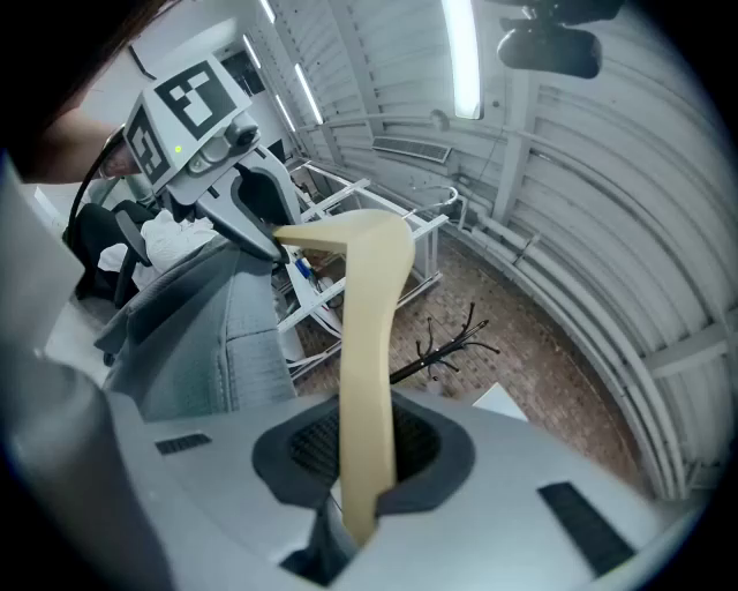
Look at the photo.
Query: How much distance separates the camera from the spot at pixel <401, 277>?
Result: 11.1 centimeters.
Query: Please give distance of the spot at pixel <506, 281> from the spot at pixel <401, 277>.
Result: 176.5 centimeters.
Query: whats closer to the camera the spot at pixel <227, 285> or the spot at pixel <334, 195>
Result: The spot at pixel <227, 285>.
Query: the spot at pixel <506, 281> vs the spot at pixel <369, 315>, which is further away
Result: The spot at pixel <506, 281>.
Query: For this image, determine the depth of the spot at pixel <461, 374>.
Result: 113.1 centimeters.
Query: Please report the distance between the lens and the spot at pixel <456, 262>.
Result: 158.2 centimeters.
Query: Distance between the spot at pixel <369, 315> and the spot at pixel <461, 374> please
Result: 135.4 centimeters.
